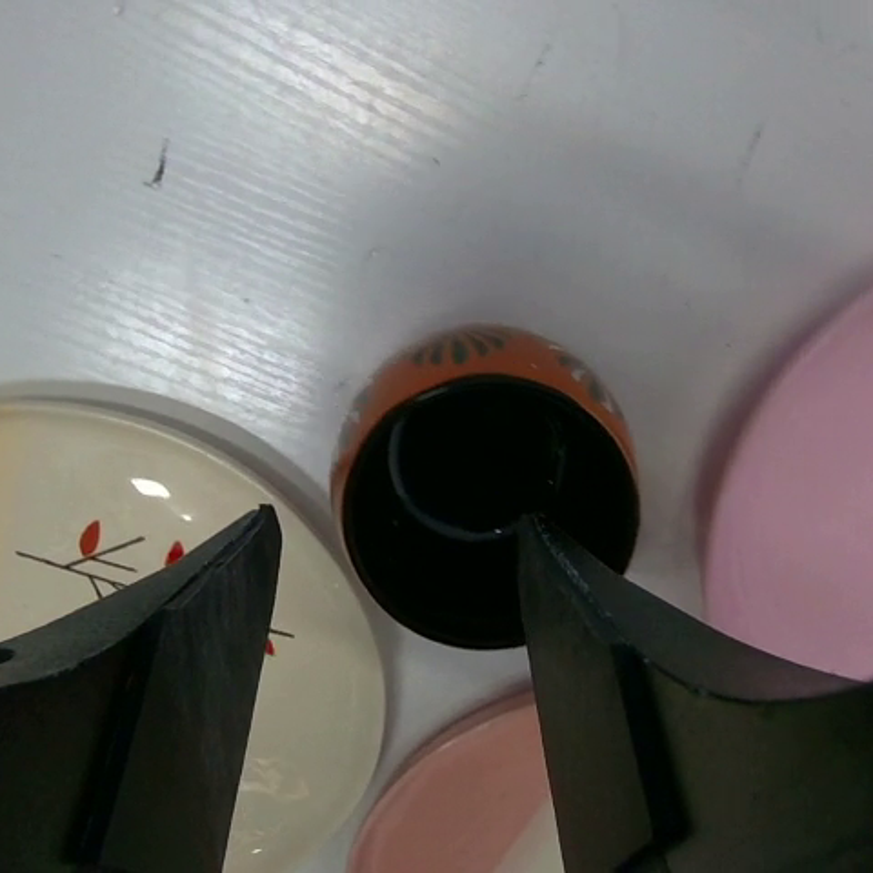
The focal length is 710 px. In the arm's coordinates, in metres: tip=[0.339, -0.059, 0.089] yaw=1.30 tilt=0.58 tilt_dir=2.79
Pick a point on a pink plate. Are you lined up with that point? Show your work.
Pink plate: at (855, 562)
Going straight down, the gripper lands at: (393, 436)
Gap right in the image: about 0.156 m
Gap up in the image: about -0.047 m
Image right, in the arm's axes = (cos(yaw), sin(yaw)) = (cos(1.30), sin(1.30)) = (0.267, 0.964)
Image up, in the arm's axes = (-sin(yaw), cos(yaw)) = (-0.964, 0.267)
Move = gap right * image right + gap up * image up = 0.156 * (0.267, 0.964) + (-0.047) * (-0.964, 0.267) = (0.087, 0.138) m
Target = tip + move = (0.339, -0.059) + (0.087, 0.138) = (0.426, 0.079) m
Length of the move = sqrt(0.087^2 + 0.138^2) = 0.163 m
Lined up (within 0.02 m)? 0.163 >= 0.02, so no
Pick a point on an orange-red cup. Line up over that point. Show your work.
Orange-red cup: at (484, 428)
Going straight down, the gripper lands at: (393, 436)
Gap right in the image: about 0.028 m
Gap up in the image: about 0.001 m
Image right, in the arm's axes = (cos(yaw), sin(yaw)) = (cos(1.30), sin(1.30)) = (0.267, 0.964)
Image up, in the arm's axes = (-sin(yaw), cos(yaw)) = (-0.964, 0.267)
Move = gap right * image right + gap up * image up = 0.028 * (0.267, 0.964) + 0.001 * (-0.964, 0.267) = (0.007, 0.027) m
Target = tip + move = (0.339, -0.059) + (0.007, 0.027) = (0.346, -0.032) m
Length of the move = sqrt(0.007^2 + 0.027^2) = 0.028 m
Lined up to begin with (within 0.02 m)? 0.028 >= 0.02, so no
